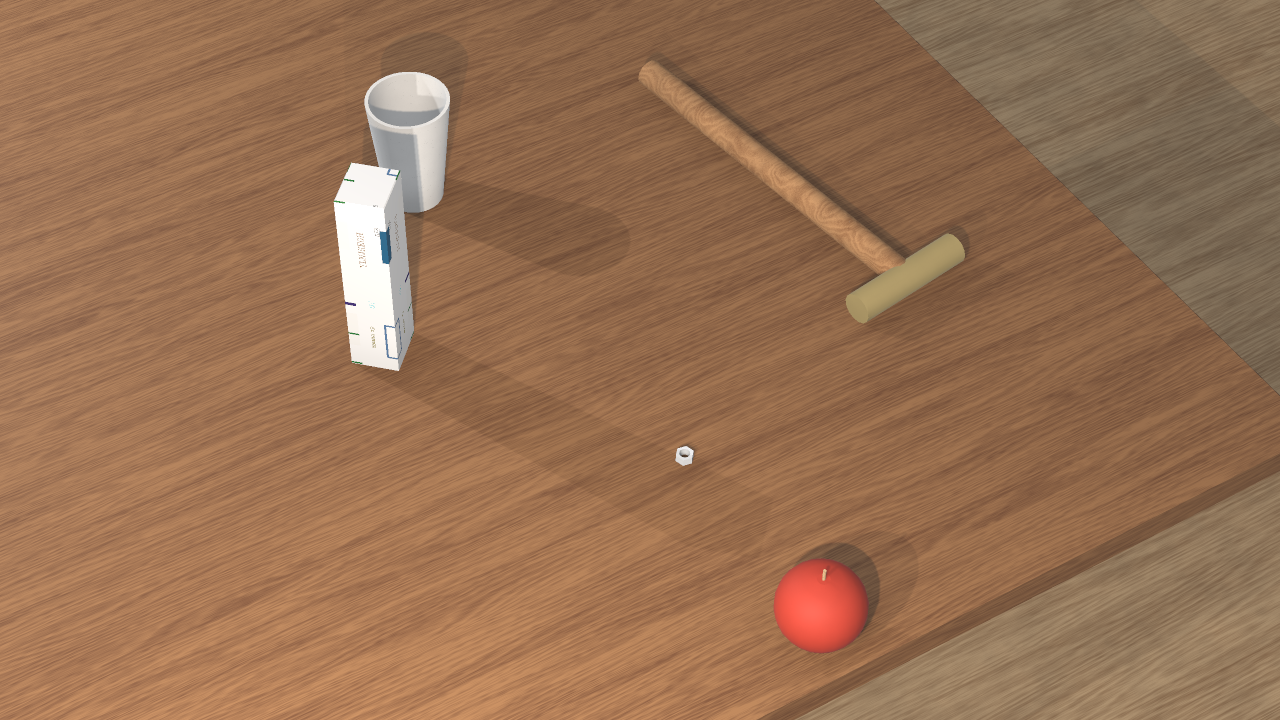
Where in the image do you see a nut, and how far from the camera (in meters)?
(684, 452), 1.936 meters

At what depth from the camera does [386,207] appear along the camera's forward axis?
6.121ft

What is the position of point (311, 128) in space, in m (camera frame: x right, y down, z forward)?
(-0.288, -0.203, 2.185)

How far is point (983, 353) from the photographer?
79.23 inches

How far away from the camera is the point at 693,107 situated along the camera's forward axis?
7.129 ft

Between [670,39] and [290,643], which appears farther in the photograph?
[670,39]

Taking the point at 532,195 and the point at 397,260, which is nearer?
the point at 397,260

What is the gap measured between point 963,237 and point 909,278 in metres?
0.092

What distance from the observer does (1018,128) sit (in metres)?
3.137

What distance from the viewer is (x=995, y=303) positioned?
2050 millimetres

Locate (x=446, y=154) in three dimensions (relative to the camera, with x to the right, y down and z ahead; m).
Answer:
(-0.168, -0.178, 2.164)

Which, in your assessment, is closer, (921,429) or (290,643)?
(290,643)

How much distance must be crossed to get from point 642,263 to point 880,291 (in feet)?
0.663

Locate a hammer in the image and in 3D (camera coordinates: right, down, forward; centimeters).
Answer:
(812, 203), at (14.5, -13.1, 209.4)

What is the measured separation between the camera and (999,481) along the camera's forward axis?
1923mm

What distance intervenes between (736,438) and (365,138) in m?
0.464

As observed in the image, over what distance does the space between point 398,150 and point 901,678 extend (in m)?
0.861

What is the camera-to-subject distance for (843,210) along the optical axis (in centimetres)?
208.8

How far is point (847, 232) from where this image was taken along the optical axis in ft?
6.797
